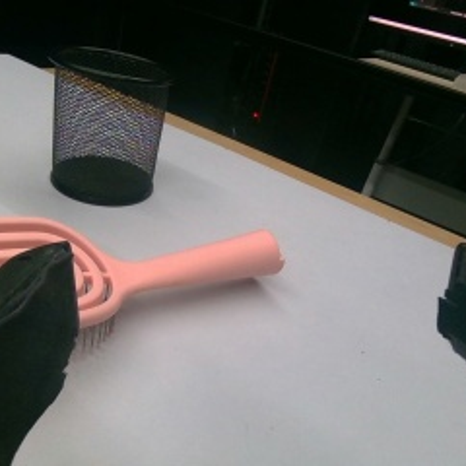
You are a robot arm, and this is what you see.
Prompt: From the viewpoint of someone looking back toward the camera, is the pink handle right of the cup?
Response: No

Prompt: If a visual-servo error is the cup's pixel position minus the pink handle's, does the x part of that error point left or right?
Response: Left

